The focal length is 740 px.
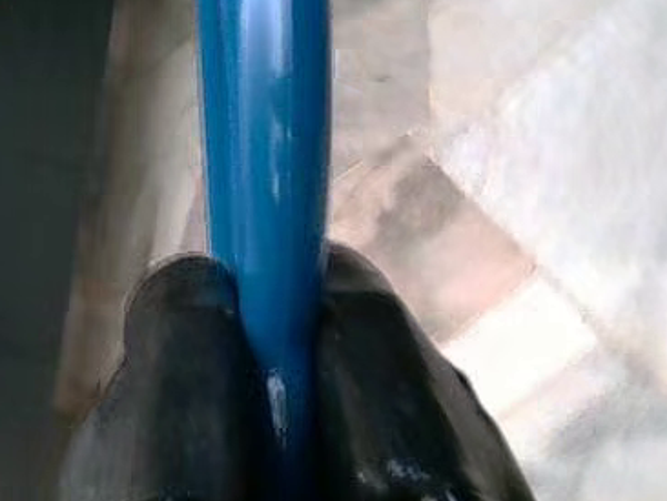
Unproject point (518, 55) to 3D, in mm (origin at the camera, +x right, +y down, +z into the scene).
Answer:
(205, -219, 863)

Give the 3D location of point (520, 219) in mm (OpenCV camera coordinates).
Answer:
(201, -34, 836)

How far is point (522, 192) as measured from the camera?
33.01 inches

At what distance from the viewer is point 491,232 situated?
0.85 m

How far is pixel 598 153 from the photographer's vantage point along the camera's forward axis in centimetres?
80.6

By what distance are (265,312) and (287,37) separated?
27mm

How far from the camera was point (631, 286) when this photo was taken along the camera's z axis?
0.78 meters

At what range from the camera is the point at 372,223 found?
0.95m

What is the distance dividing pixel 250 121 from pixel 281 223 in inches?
0.40

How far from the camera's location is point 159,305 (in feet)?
0.25

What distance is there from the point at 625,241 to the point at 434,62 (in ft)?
1.03

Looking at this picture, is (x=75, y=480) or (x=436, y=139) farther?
(x=436, y=139)

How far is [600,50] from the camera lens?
32.29 inches

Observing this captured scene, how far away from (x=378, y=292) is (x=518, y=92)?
824 mm

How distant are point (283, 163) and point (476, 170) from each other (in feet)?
2.70

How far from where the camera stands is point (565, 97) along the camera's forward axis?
83.0cm

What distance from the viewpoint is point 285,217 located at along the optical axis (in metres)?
0.07

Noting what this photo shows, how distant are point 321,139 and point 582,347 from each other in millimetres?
770

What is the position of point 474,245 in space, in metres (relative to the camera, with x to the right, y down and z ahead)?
(0.157, -0.006, 0.860)

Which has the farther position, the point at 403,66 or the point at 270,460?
the point at 403,66
